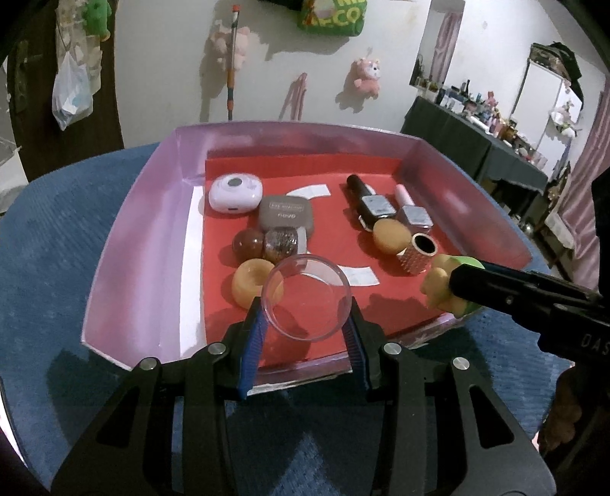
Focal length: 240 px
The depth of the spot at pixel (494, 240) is 7.3 inches.
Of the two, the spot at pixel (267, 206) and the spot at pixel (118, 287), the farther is the spot at pixel (267, 206).
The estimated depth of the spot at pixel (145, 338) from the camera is 4.3 inches.
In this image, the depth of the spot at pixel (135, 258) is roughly 4.8 inches.
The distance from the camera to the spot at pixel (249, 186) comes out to 8.2 inches.
